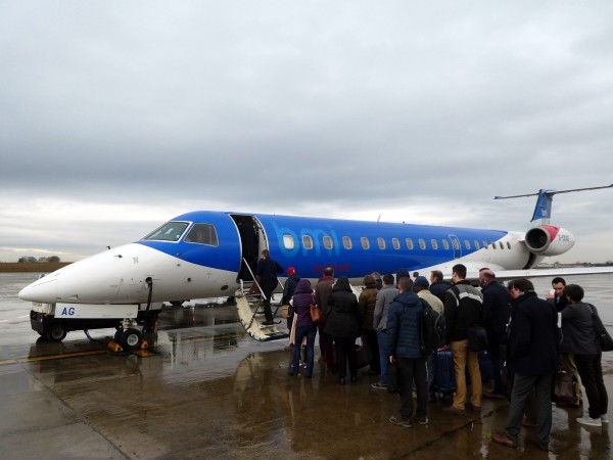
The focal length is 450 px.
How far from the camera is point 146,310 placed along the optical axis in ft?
33.4

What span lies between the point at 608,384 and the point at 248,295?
296 inches

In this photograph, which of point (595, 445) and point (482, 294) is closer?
point (595, 445)

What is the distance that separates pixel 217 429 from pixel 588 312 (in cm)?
470

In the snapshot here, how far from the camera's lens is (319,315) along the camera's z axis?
7.75 m

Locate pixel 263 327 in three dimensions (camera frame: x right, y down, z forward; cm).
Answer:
(-100, 224, 1027)

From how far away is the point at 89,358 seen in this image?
30.6ft

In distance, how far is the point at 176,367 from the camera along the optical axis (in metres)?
8.44

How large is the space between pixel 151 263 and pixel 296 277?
3.32 m

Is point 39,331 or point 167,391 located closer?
point 167,391

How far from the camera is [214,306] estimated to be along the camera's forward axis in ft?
67.5

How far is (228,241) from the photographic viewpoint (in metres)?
11.8

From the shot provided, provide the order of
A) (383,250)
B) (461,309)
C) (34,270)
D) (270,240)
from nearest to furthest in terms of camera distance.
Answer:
(461,309), (270,240), (383,250), (34,270)

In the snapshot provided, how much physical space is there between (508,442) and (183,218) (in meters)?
9.16

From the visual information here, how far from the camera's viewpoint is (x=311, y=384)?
727 centimetres

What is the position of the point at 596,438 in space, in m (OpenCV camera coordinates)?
(3.26, 2.34, 5.04)

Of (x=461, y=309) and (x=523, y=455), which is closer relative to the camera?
(x=523, y=455)

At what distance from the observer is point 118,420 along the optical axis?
5.57m

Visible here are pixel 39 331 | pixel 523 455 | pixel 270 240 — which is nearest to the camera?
pixel 523 455

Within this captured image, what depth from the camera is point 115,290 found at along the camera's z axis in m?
9.64

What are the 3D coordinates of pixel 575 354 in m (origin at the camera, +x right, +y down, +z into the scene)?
(3.24, 1.49, 5.39)

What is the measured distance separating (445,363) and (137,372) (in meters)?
5.34

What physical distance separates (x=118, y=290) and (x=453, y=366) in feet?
23.0
